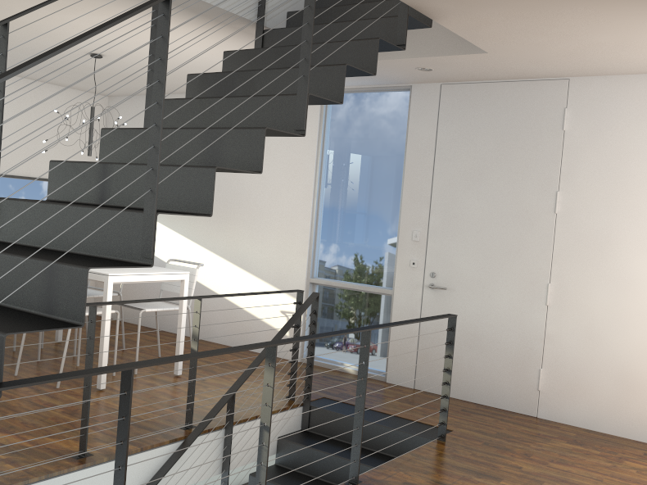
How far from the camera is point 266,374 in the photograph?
8.88 feet

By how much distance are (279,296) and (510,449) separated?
8.13ft

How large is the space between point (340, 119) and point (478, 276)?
169 centimetres

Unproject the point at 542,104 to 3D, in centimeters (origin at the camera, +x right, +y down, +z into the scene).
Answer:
(142, -90, 477)

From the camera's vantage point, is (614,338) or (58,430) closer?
(58,430)

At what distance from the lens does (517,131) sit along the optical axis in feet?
16.0

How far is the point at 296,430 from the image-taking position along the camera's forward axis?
4.57 meters

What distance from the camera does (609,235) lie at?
4.53 metres

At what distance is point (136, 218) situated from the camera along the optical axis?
2.27 metres

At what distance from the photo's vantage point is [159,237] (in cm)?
676

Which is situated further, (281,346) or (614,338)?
(281,346)

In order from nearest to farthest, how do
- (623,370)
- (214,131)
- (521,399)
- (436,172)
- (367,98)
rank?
(214,131) < (623,370) < (521,399) < (436,172) < (367,98)

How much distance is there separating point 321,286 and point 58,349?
2100 mm

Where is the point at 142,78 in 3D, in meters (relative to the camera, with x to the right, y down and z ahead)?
(-1.50, -1.36, 5.95)

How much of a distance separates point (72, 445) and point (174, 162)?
1536mm

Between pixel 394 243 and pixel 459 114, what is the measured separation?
1.06 meters

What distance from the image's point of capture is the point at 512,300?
4.87 metres

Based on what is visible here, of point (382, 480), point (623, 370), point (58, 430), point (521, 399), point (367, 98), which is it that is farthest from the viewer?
point (367, 98)

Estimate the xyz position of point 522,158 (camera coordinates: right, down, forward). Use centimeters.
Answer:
(131, -55, 484)

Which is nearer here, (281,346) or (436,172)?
(436,172)

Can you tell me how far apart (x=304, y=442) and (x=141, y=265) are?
244cm

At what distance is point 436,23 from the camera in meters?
4.39

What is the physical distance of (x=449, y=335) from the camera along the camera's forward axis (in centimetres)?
404
